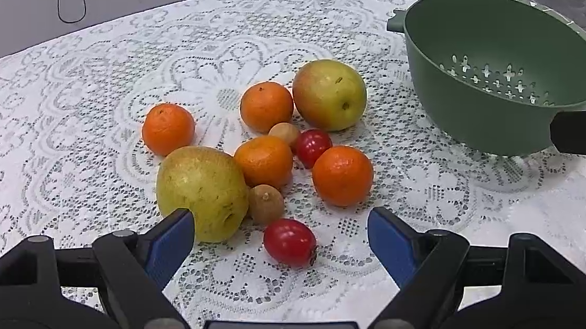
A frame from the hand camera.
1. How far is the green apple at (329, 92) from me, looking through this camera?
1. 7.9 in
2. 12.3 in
2. 12.3 in
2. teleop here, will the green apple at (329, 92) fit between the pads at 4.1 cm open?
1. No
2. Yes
1. No
